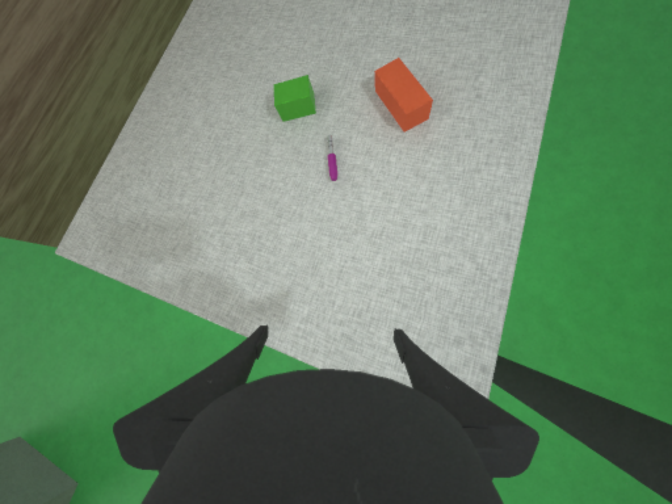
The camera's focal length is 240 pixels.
How much farther the spot at 117,78 is than the spot at 418,255 from the camera: 8.7 inches.
From where the picture was taken, the plug at 332,160 is about 11.3 inches away.
distance from the plug at 332,160 to the block at 402,95 is roughly 4.1 inches
The spot at 112,72 appears at a camera distance of 18.2 inches.
In this image, the depth of the block at 402,95 is roughly 10.5 inches.
